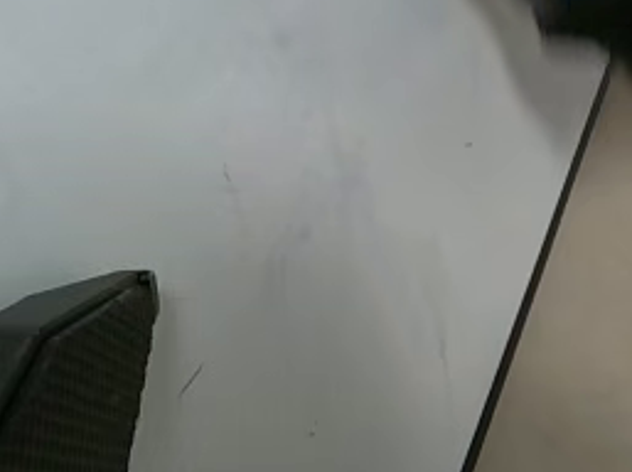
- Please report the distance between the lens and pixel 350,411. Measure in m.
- 0.139 m
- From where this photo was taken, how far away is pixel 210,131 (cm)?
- 11.8 cm
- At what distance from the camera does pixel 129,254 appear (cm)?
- 10.5 cm
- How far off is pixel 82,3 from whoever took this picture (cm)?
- 10.1 cm
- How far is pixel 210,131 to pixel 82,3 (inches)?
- 0.9 in
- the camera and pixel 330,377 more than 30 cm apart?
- No
